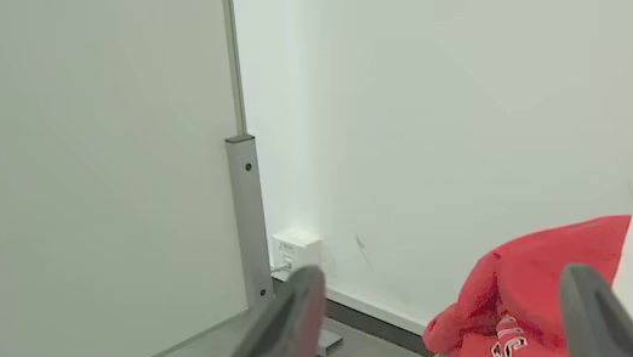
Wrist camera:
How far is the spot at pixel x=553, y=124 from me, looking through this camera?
710 mm, roughly.
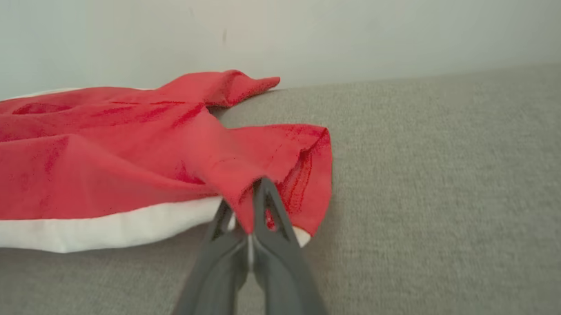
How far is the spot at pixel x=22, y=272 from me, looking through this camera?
190 mm, roughly.
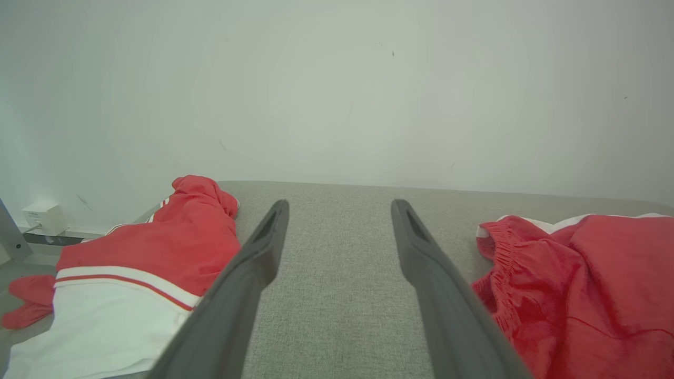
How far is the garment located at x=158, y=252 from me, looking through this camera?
255 mm, roughly.
